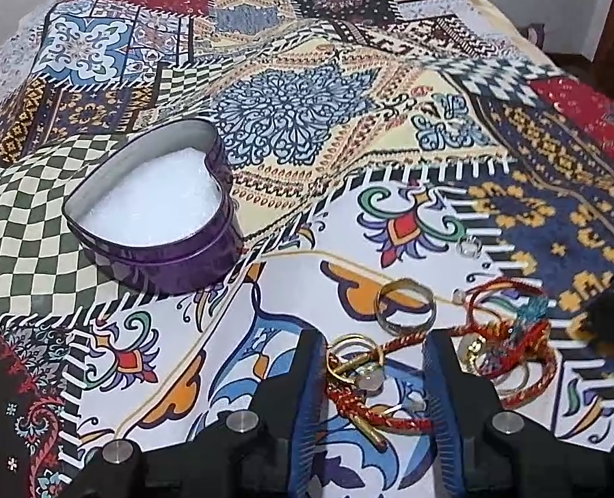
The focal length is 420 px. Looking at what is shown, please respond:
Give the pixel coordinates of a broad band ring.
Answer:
[407, 310]

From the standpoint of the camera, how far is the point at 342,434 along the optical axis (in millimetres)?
115

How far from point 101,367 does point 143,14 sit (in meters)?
0.523

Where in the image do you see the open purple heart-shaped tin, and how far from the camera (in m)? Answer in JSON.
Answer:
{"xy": [156, 214], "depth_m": 0.212}

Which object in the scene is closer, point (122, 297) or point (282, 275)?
point (282, 275)

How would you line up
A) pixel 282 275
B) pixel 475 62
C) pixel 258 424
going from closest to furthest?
pixel 258 424 → pixel 282 275 → pixel 475 62

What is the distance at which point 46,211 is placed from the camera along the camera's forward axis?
0.245 metres

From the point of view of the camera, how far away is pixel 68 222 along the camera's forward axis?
19.8 centimetres

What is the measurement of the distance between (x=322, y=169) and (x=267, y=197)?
0.035 m

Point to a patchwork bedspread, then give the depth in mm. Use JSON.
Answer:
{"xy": [362, 117], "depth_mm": 251}

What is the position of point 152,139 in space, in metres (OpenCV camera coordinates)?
(-0.096, -0.065, 0.239)

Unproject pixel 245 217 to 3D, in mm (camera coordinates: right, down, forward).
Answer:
(-34, -17, 232)

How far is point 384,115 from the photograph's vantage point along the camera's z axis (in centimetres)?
24.5

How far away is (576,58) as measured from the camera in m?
1.727

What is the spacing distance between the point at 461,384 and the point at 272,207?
16.1cm

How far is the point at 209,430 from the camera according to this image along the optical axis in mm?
82

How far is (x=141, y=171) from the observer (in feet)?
0.762

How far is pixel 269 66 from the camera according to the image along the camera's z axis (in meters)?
0.348

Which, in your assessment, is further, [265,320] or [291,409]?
[265,320]

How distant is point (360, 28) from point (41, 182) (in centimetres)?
36.5
